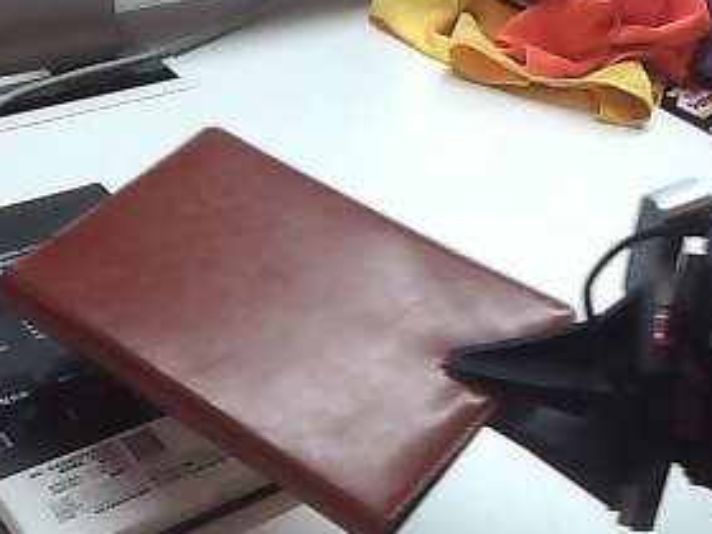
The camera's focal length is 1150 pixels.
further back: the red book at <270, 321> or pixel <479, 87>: pixel <479, 87>
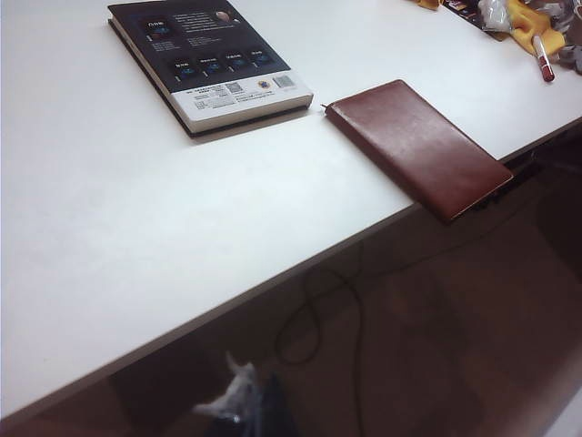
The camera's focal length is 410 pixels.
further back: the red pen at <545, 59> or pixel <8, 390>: the red pen at <545, 59>
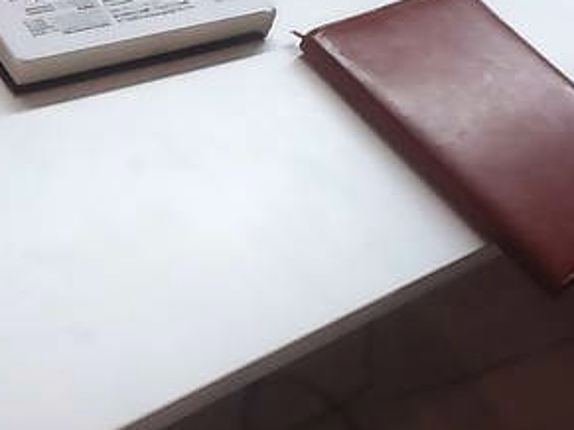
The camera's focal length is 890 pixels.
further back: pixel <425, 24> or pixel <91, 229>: pixel <425, 24>
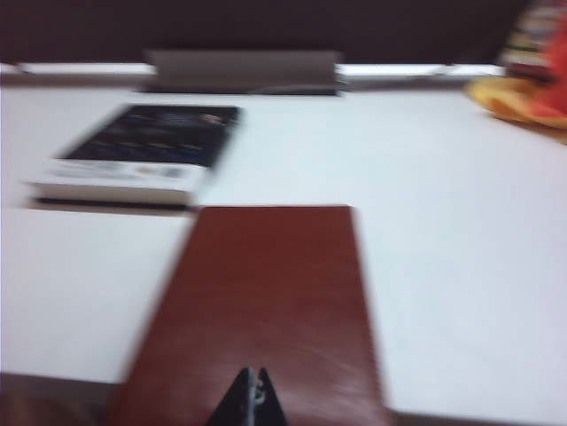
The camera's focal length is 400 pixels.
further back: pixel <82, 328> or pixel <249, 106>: pixel <249, 106>
